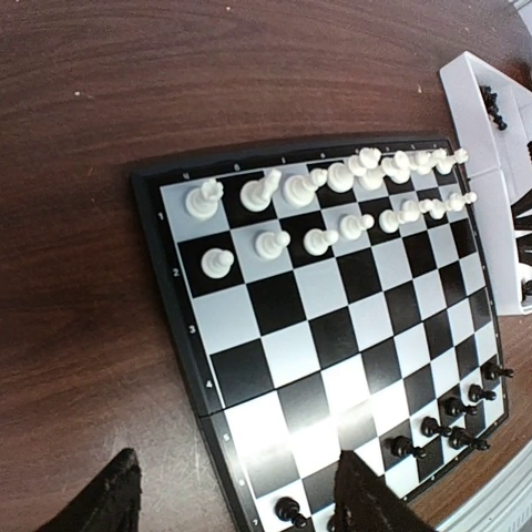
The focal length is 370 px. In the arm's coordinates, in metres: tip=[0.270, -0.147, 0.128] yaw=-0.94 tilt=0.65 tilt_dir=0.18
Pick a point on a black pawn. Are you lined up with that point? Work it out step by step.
Black pawn: pixel (287, 509)
Going straight down, the gripper lands at: (172, 398)
Gap right in the picture ≈ 0.067 m
Gap up in the picture ≈ -0.073 m
Picture right, in the arm's axes = (cos(yaw), sin(yaw)) = (cos(-0.94), sin(-0.94)) = (0.590, -0.808)
Picture up, in the arm's axes = (-sin(yaw), cos(yaw)) = (0.808, 0.590)
Move = gap right · picture right + gap up · picture up = 0.067 · (0.590, -0.808) + (-0.073) · (0.808, 0.590) = (-0.019, -0.097) m
Goal = tip + move = (0.270, -0.147) + (-0.019, -0.097) = (0.251, -0.244) m
Distance to move = √((-0.019)² + (-0.097)²) = 0.099 m
Lined up (within 0.02 m)? 0.099 ≥ 0.02, so no
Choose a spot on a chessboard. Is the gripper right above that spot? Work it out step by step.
Chessboard: pixel (325, 343)
Going straight down, the gripper lands at: (172, 398)
Gap right in the picture ≈ 0.090 m
Gap up in the picture ≈ 0.032 m
Picture right, in the arm's axes = (cos(yaw), sin(yaw)) = (cos(-0.94), sin(-0.94)) = (0.590, -0.808)
Picture up, in the arm's axes = (-sin(yaw), cos(yaw)) = (0.808, 0.590)
Move = gap right · picture right + gap up · picture up = 0.090 · (0.590, -0.808) + 0.032 · (0.808, 0.590) = (0.079, -0.054) m
Goal = tip + move = (0.270, -0.147) + (0.079, -0.054) = (0.349, -0.201) m
Distance to move = √(0.079² + (-0.054)²) = 0.096 m
Lined up (within 0.02 m)? 0.096 ≥ 0.02, so no
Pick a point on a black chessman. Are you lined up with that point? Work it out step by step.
Black chessman: pixel (460, 438)
Going straight down, the gripper lands at: (172, 398)
Gap right in the picture ≈ 0.223 m
Gap up in the picture ≈ -0.053 m
Picture right, in the arm's axes = (cos(yaw), sin(yaw)) = (cos(-0.94), sin(-0.94)) = (0.590, -0.808)
Picture up, in the arm's axes = (-sin(yaw), cos(yaw)) = (0.808, 0.590)
Move = gap right · picture right + gap up · picture up = 0.223 · (0.590, -0.808) + (-0.053) · (0.808, 0.590) = (0.089, -0.211) m
Goal = tip + move = (0.270, -0.147) + (0.089, -0.211) = (0.359, -0.358) m
Distance to move = √(0.089² + (-0.211)²) = 0.229 m
Lined up (within 0.02 m)? 0.229 ≥ 0.02, so no
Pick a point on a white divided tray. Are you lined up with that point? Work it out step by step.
White divided tray: pixel (517, 176)
Going straight down, the gripper lands at: (172, 398)
Gap right in the picture ≈ 0.379 m
Gap up in the picture ≈ 0.207 m
Picture right, in the arm's axes = (cos(yaw), sin(yaw)) = (cos(-0.94), sin(-0.94)) = (0.590, -0.808)
Picture up, in the arm's axes = (-sin(yaw), cos(yaw)) = (0.808, 0.590)
Move = gap right · picture right + gap up · picture up = 0.379 · (0.590, -0.808) + 0.207 · (0.808, 0.590) = (0.391, -0.184) m
Goal = tip + move = (0.270, -0.147) + (0.391, -0.184) = (0.661, -0.331) m
Distance to move = √(0.391² + (-0.184)²) = 0.432 m
Lined up (within 0.02 m)? 0.432 ≥ 0.02, so no
